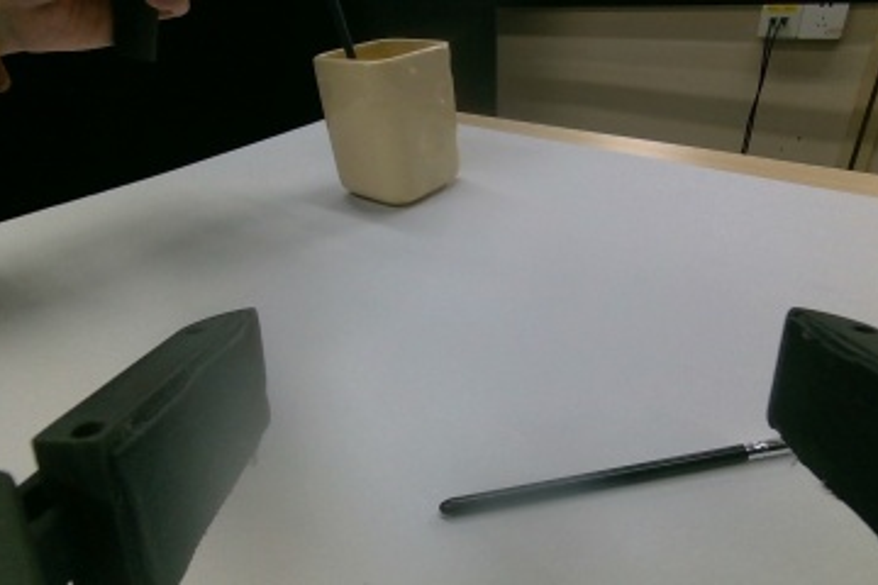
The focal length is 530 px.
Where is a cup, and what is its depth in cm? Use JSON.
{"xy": [386, 91], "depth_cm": 36.6}
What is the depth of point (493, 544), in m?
0.179
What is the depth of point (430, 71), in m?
0.384
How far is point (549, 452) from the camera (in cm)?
21.0
